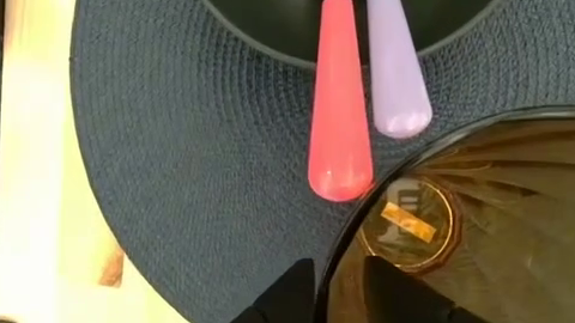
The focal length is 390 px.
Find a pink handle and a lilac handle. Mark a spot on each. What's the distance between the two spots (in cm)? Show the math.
Pink handle: pixel (337, 96), depth: about 11.9 cm
Lilac handle: pixel (395, 71), depth: about 11.5 cm
Gap across the image: about 1.8 cm
Depth gap = 11.9 - 11.5 = 0.4 cm
Total distance = sqrt(gap across the image^2 + depth gap^2) = sqrt(1.8^2 + 0.4^2) = 1.8 cm
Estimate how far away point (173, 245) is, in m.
0.235
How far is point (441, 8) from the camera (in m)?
0.156
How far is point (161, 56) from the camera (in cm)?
22.4
